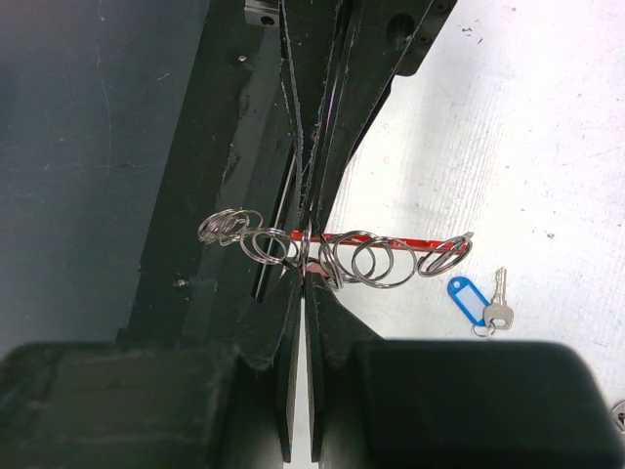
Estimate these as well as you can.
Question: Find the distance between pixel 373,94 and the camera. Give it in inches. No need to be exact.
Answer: 5in

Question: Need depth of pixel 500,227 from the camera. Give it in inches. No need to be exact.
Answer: 13in

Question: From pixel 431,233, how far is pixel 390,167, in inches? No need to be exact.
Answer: 3in

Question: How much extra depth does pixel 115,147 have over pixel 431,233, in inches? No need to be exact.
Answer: 3in

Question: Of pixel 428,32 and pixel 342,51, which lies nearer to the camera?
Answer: pixel 342,51

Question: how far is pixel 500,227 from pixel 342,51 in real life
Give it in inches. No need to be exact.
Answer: 11in

